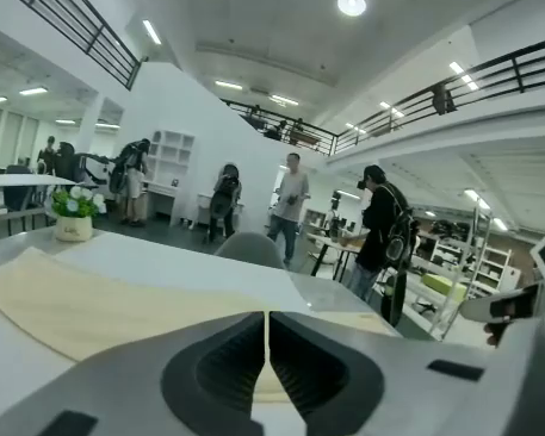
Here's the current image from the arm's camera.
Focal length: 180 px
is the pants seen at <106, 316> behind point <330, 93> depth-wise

No

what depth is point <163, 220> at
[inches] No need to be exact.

It's roughly 138 inches from the lens.

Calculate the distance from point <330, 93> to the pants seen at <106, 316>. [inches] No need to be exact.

Straight line: 320 inches.

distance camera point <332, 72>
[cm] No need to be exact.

500 centimeters or so.

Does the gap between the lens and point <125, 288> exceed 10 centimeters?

Yes

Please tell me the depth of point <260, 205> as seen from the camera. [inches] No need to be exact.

160 inches.

